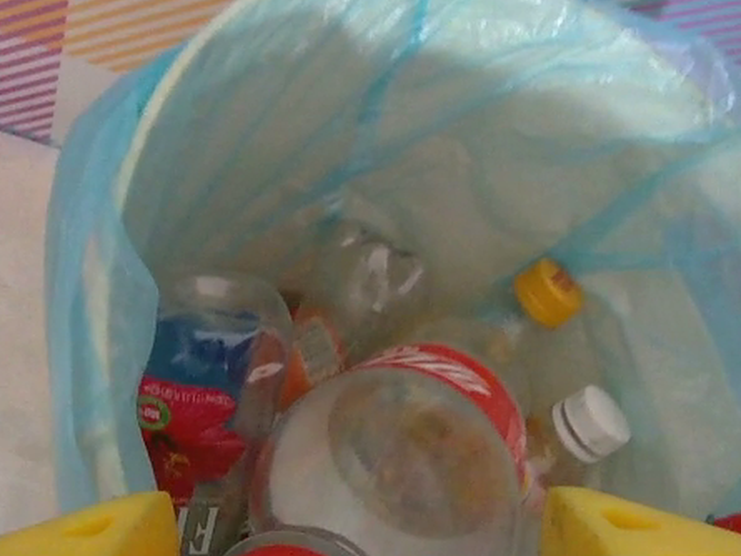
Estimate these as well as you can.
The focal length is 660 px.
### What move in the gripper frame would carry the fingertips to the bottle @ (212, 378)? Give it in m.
left 0.046 m / down 0.051 m / forward 0.108 m

